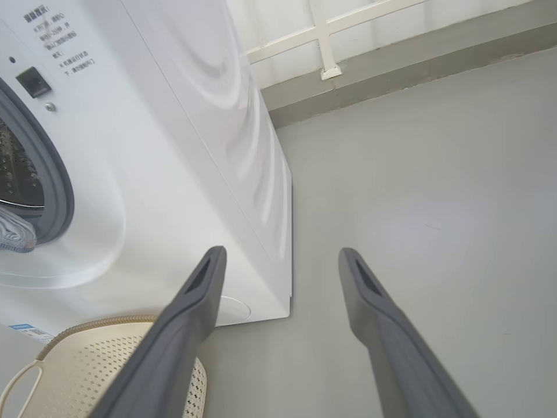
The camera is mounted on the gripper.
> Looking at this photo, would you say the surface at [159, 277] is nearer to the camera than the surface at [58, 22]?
Nope.
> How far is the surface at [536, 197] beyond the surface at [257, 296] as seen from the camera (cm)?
Approximately 6 cm.
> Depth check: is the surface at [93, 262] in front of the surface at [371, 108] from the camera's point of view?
Yep.
